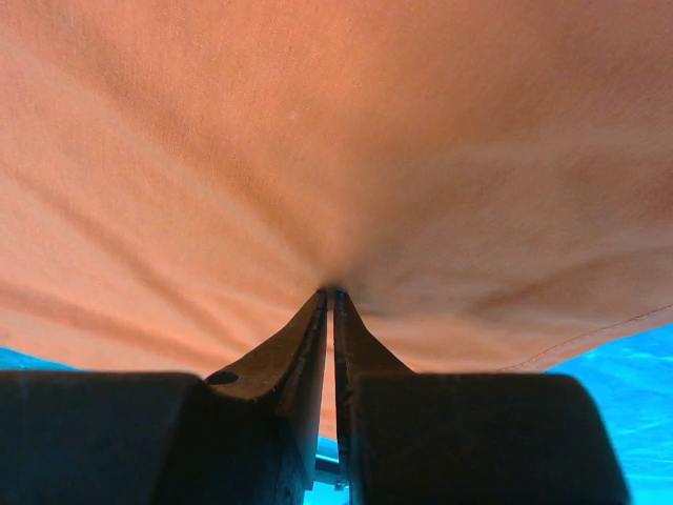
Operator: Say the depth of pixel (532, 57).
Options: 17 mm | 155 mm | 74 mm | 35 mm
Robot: 74 mm
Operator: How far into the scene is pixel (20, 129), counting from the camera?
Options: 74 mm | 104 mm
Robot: 104 mm
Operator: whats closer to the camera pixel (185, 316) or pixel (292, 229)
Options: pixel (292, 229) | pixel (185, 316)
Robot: pixel (292, 229)
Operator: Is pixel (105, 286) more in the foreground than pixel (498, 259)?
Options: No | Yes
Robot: No
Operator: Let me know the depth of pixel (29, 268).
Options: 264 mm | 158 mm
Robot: 158 mm
